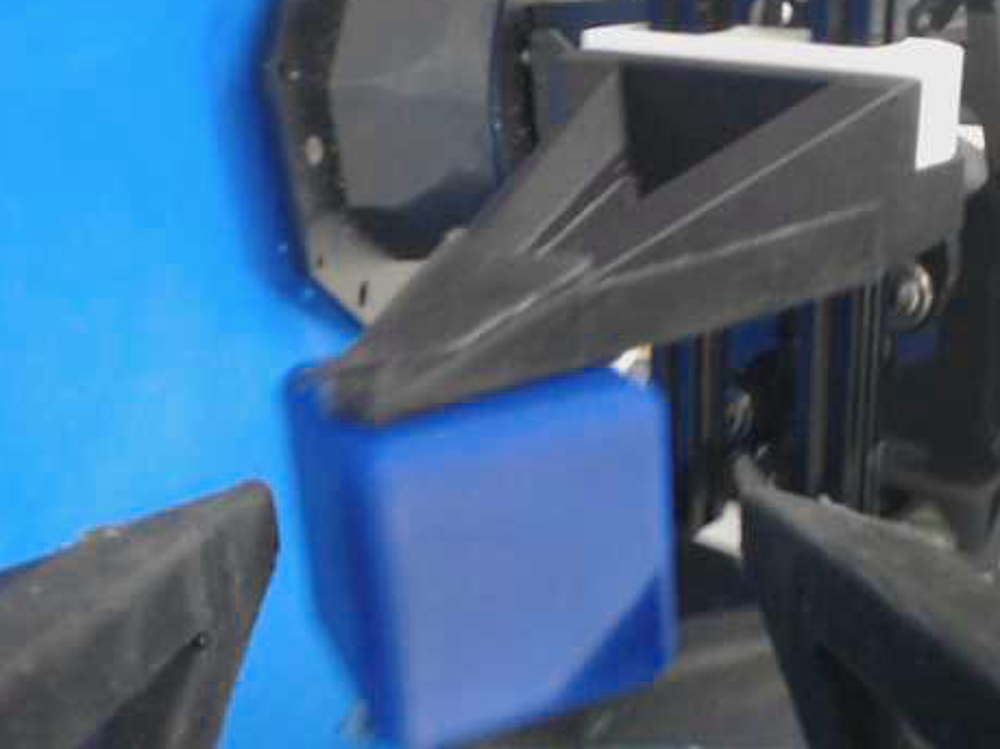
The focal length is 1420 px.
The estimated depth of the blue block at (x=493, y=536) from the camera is 0.165 m.
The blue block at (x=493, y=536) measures 0.045 m across.
